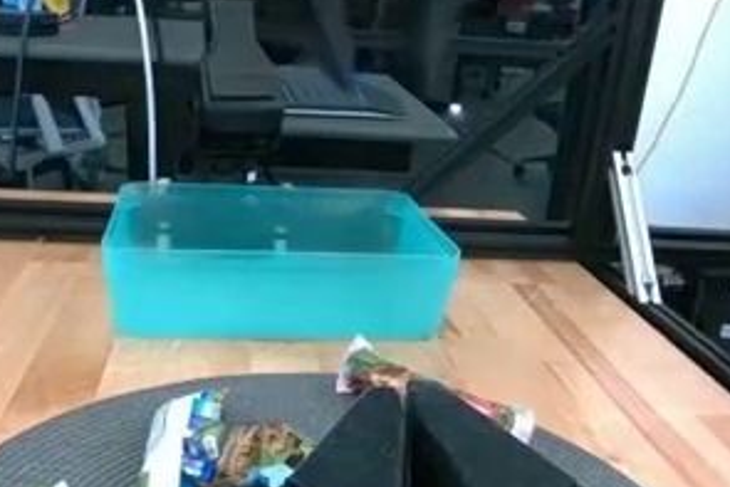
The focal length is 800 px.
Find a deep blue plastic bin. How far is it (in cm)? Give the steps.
Position in the image: (241, 260)
Edges: (105, 260), (456, 260)
Size in the image = 456 - 105 = 351 px
Real size ≈ 24.5 cm
Distance from the camera = focal length × real size / size in the image = 800 × 24.5 / 351 = 55.8 cm
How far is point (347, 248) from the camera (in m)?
0.724
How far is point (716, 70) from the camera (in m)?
2.837
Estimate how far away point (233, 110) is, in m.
0.694
